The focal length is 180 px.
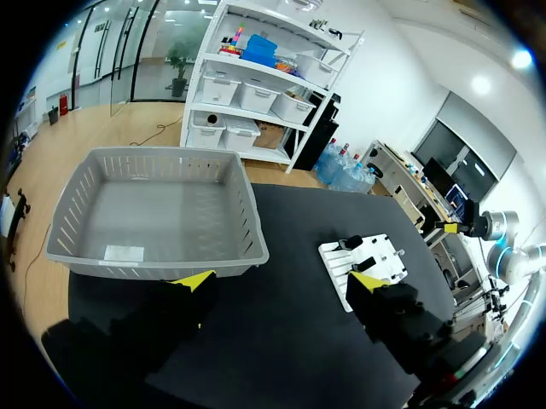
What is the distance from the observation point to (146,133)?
1.52m

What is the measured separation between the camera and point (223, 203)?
13.93 inches

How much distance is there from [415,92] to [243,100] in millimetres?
2678

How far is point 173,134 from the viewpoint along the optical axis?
170.2cm

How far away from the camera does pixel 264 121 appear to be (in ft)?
5.30

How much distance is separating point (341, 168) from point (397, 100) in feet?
5.27

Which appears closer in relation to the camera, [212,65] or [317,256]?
[317,256]

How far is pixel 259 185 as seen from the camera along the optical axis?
0.44 m

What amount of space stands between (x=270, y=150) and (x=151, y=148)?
168.8 centimetres

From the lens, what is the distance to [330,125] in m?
1.72

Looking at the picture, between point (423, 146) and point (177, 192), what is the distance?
140.12 inches

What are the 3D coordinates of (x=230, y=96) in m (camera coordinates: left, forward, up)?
(0.399, 1.184, 0.882)

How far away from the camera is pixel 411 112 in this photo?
83.13 inches

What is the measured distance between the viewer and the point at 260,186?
441mm

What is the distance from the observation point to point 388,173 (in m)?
2.78

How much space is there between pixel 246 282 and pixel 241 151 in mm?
1545

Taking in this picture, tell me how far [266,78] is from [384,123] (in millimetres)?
1882

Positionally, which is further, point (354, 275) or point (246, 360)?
point (246, 360)

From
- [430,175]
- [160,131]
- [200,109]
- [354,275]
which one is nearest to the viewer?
[354,275]

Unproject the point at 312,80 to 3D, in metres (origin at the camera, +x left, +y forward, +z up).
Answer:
(-0.264, 1.220, 1.076)

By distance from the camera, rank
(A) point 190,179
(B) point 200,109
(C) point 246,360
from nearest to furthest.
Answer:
(C) point 246,360
(A) point 190,179
(B) point 200,109

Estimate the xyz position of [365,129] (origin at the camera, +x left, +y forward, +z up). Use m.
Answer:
(-1.242, 2.264, 1.155)

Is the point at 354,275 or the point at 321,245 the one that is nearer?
the point at 354,275
